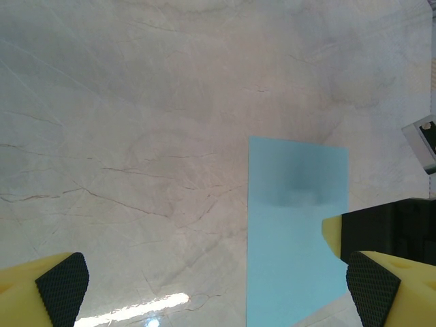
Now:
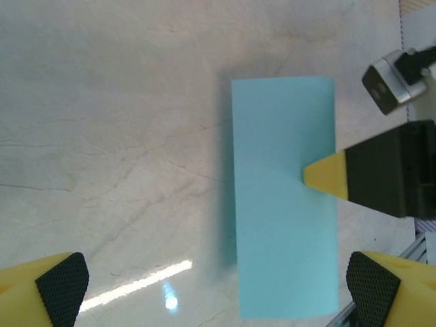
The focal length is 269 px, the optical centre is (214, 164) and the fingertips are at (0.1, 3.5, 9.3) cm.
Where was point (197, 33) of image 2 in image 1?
[276, 94]
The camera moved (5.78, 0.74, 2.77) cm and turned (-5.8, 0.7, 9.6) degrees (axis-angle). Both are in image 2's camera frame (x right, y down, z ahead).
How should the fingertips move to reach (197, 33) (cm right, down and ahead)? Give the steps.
Same point in image 1: (276, 94)
Lens distortion: small
Corrected for the turn = (276, 94) rotated by (5.8, -0.7, -9.6) degrees = (259, 55)
Disparity in x = 259 − 197 = 62 px
Pixels from centre = 259 − 214 = 45 px
Depth = (focal length × move right − pixels from centre × move ahead) / disparity = (269 × 5.78 − 45 × 2.77) / 62 = (1554.82 − 124.65) / 62 = 1430.17 / 62 = 23.1 cm
Right of the camera = (x − centre x) × depth / focal length = (197 − 214) × 23.1 / 269 = -1.5 cm
Down from the camera = (y − centre y) × depth / focal length = (33 − 164) × 23.1 / 269 = -11.2 cm
Offset = (right, down, depth) − fingertips = (-1.5, -11.2, 23.1) − (0.1, 3.5, 9.3) = (-1.6, -14.7, 13.8) cm
Between the fingers? no
